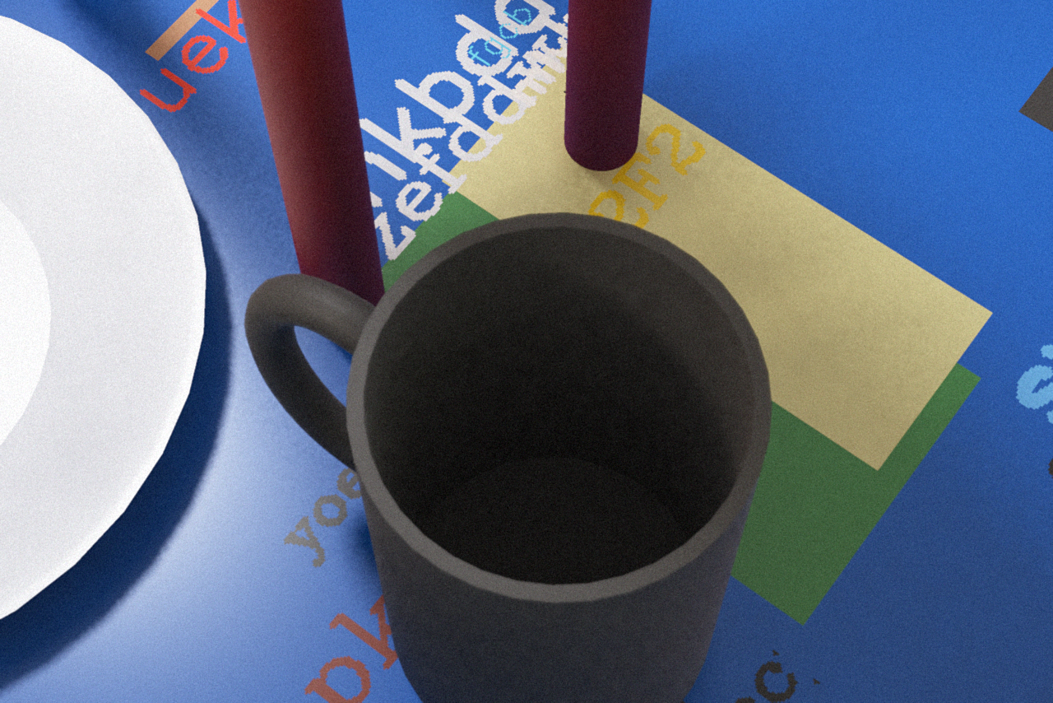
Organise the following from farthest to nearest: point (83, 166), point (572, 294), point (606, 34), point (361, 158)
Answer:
point (83, 166) > point (606, 34) > point (361, 158) > point (572, 294)

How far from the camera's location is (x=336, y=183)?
1.307 feet

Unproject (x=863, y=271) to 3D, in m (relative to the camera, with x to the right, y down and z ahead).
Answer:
(0.082, -0.020, 0.471)

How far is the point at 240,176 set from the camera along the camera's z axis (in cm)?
48.2

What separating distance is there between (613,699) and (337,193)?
0.118 m

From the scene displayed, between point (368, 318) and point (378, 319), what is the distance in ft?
0.057

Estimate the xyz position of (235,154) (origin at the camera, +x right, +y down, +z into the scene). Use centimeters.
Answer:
(-7.3, -5.0, 48.5)

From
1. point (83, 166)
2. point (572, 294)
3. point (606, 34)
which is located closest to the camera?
point (572, 294)

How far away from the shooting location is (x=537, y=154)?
48.5 centimetres

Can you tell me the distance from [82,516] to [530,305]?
122 millimetres

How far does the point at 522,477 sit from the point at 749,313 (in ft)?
0.232

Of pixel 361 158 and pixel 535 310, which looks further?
pixel 361 158

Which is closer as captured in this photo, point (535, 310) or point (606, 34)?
point (535, 310)

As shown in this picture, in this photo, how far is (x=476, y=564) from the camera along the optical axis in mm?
434

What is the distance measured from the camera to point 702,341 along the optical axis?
358 millimetres

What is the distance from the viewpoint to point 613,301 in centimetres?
36.9

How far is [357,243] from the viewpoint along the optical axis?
0.424m

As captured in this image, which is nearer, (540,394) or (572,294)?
(572,294)

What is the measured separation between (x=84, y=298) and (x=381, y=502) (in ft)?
0.531

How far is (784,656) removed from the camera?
16.91 inches

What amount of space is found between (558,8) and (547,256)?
164mm

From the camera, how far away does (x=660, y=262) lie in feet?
1.139

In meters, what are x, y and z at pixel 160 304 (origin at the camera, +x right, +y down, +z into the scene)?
(-0.086, -0.011, 0.451)
